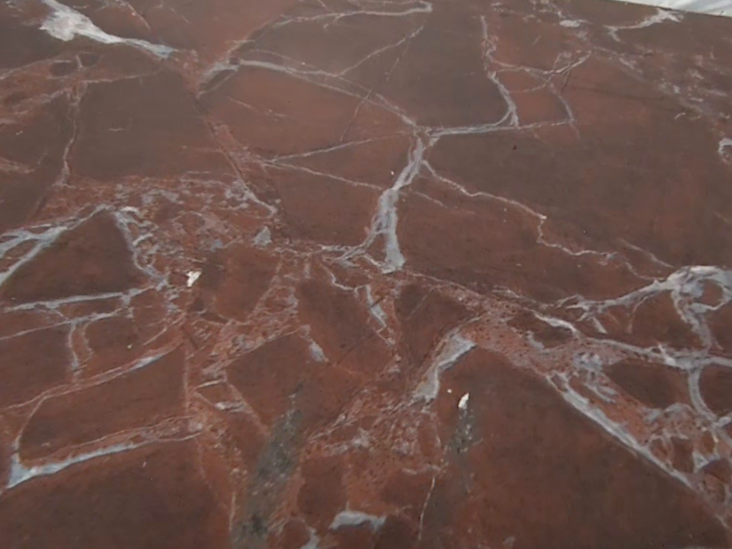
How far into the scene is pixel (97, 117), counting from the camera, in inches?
10.7 inches

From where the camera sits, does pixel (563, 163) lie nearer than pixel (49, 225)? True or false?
False

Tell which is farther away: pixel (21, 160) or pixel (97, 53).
Pixel (97, 53)

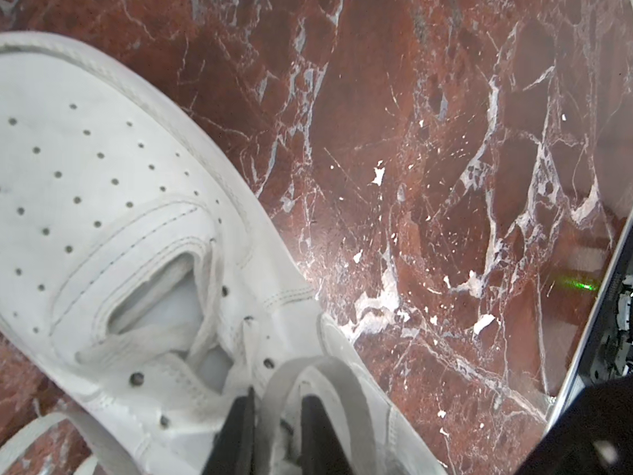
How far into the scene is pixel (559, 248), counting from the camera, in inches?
15.6 inches

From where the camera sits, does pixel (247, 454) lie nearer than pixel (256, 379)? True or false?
True

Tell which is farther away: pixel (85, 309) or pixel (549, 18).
Pixel (549, 18)

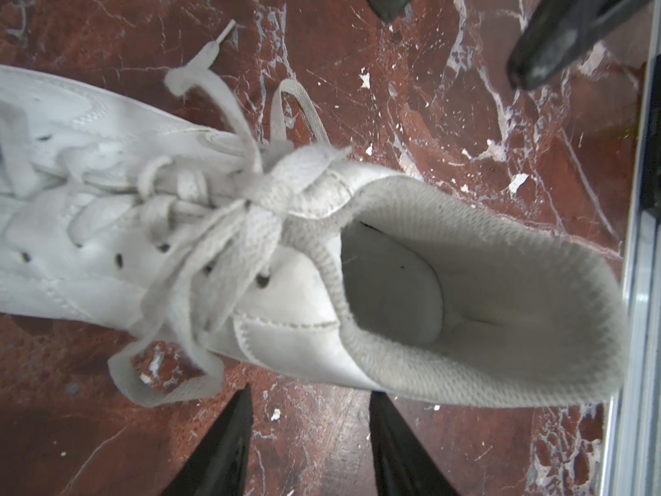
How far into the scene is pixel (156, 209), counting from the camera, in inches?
2.5 inches

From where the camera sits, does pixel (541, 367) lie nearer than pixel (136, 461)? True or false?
True

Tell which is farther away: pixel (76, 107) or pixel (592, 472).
Pixel (592, 472)

